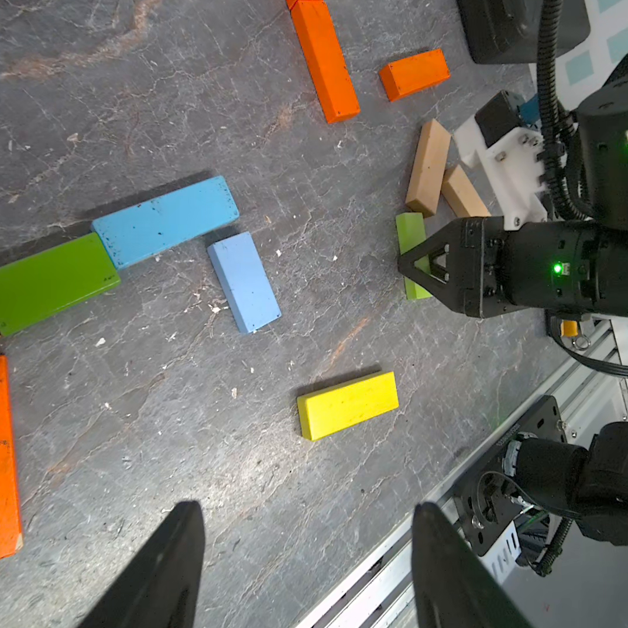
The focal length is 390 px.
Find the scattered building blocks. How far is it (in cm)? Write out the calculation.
Pixel: (166, 220)
Opposite edges: (104, 246), (230, 192)
Size in the image = √((230 − 104)² + (246 − 192)²) = 137 px
True size ≈ 8.4 cm
Depth = focal length × true size / size in the image = 390 × 8.4 / 137 = 23.9 cm
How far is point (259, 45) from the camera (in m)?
0.304
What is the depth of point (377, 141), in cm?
36.2
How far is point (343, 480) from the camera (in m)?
0.306
